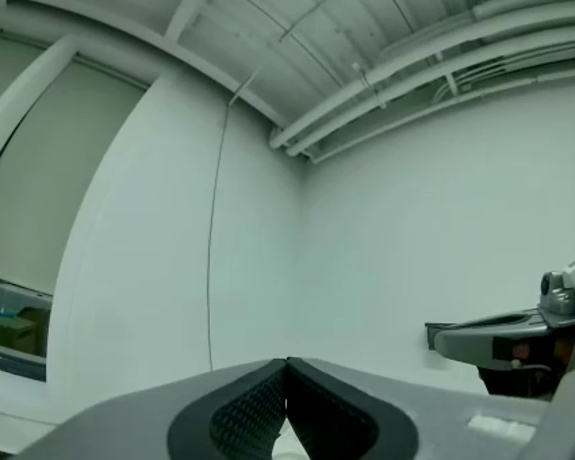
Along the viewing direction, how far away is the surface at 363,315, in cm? approximately 119.6 cm
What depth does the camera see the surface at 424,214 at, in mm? approximately 1168 mm
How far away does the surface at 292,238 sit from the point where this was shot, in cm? approximately 183.7 cm
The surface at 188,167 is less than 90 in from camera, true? yep
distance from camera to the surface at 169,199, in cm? approximately 116.2 cm
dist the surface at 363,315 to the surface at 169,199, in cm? approximately 142.4 cm
